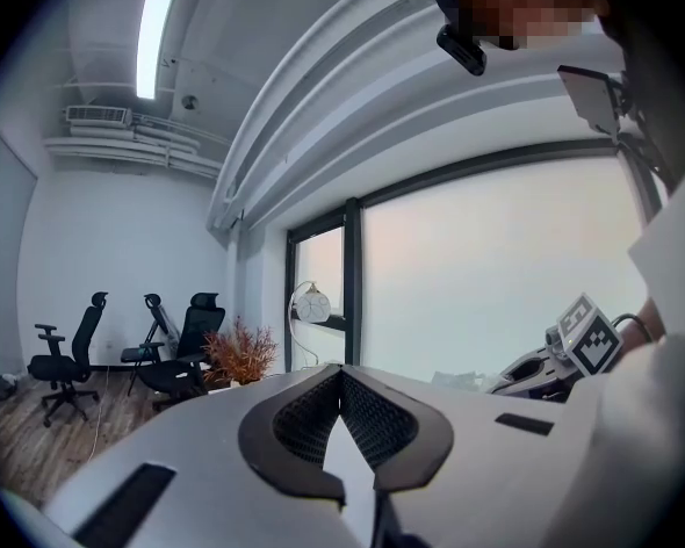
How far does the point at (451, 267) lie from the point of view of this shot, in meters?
It's 0.829 meters away.

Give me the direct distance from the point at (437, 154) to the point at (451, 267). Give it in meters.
Looks like 0.566 meters.

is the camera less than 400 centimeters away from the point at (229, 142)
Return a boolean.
true

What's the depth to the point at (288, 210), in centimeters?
Depth: 135.3 centimeters.

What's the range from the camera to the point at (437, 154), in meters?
The camera is 0.699 meters from the point at (437, 154).

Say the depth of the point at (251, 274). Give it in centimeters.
Roughly 187.2 centimeters.

